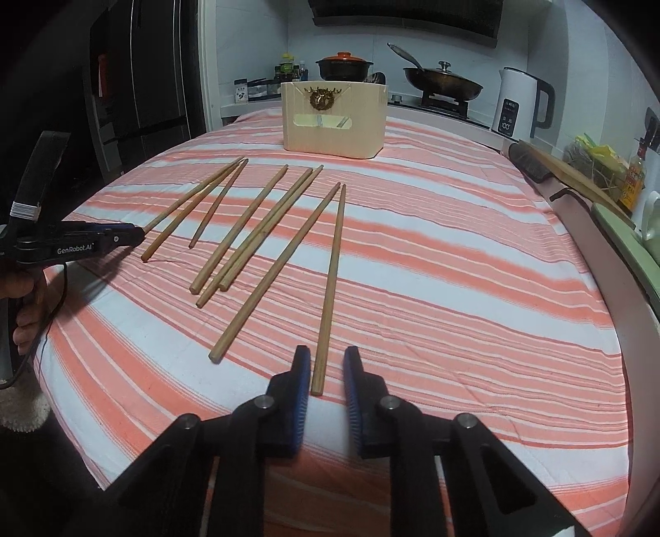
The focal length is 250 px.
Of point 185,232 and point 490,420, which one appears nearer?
point 490,420

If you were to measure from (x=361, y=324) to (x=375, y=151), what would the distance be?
33.2 cm

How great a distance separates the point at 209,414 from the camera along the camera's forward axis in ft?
0.33

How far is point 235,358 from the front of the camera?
0.12 meters

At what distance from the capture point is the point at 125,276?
0.17 metres

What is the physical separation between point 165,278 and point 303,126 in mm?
318

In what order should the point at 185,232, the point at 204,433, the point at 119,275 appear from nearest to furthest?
the point at 204,433, the point at 119,275, the point at 185,232

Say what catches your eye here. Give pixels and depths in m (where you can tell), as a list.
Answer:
- pan [444,85]: 0.613 m
- lidded pot [345,64]
- white kettle [522,103]
- long wooden board [573,178]
- cream utensil holder [334,120]: 0.323 m

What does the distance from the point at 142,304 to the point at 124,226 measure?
9.7 cm

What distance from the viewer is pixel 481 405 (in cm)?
10.4

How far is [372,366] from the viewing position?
0.409ft

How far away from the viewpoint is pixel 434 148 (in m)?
0.44

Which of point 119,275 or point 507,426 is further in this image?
point 119,275

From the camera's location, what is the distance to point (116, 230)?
16.7 centimetres

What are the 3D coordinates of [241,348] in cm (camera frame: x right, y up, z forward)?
(-4.5, -3.4, 13.0)

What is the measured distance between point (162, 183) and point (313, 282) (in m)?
0.34

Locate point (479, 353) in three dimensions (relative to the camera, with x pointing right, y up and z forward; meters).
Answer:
(0.092, -0.040, 0.126)

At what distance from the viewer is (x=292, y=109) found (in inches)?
13.04
